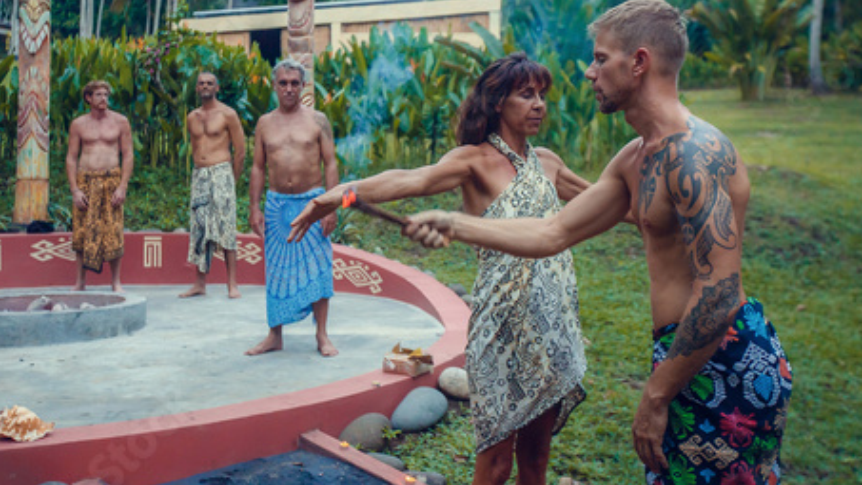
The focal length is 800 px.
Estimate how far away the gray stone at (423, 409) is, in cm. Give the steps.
Endpoints: (393, 411), (447, 411)
True size ≈ 27.8 cm
Size in the image = 447 − 393 = 54 px
Depth = focal length × true size / size in the image = 800 × 27.8 / 54 = 411.9 cm
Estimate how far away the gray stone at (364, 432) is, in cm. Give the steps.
Endpoints: (338, 437), (386, 437)
True size ≈ 22.8 cm
Size in the image = 386 − 338 = 48 px
Depth = focal length × true size / size in the image = 800 × 22.8 / 48 = 380.0 cm
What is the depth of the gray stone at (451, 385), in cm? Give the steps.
Endpoints: (455, 366), (456, 399)
True size ≈ 17.9 cm
Size in the image = √((456 − 455)² + (399 − 366)²) = 33 px
Depth = focal length × true size / size in the image = 800 × 17.9 / 33 = 433.9 cm
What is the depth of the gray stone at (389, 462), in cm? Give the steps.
Endpoints: (370, 452), (405, 469)
True size ≈ 17.2 cm
Size in the image = √((405 − 370)² + (469 − 452)²) = 39 px
Depth = focal length × true size / size in the image = 800 × 17.2 / 39 = 352.8 cm
